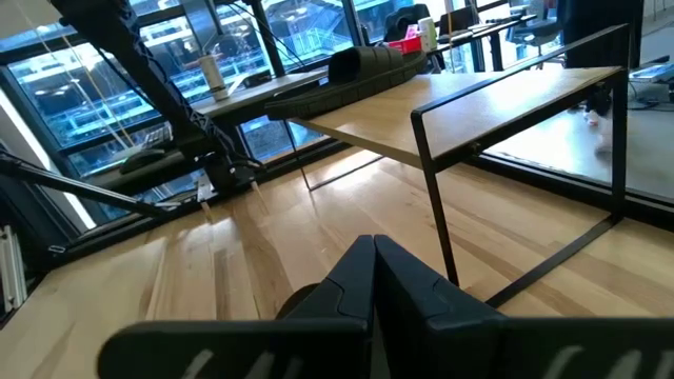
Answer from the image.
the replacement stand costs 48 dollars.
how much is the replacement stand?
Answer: 48 dollars
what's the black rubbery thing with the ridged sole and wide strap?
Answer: it looks like a slide sandal.
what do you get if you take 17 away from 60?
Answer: 60 minus 17 is 43.
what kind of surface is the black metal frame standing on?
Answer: a light wooden tabletop
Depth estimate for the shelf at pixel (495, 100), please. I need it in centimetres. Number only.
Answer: 27
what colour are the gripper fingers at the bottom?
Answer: black
